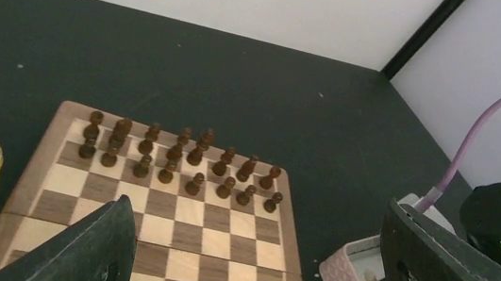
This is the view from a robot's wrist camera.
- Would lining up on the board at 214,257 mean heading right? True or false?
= false
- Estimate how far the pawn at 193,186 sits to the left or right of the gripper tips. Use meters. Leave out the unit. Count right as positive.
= -0.071
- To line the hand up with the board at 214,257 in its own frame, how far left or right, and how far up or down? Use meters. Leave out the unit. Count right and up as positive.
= -0.044, -0.227
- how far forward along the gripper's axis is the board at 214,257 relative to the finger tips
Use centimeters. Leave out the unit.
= 18.3
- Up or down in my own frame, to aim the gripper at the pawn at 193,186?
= down
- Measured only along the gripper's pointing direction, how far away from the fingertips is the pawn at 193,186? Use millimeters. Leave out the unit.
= 241
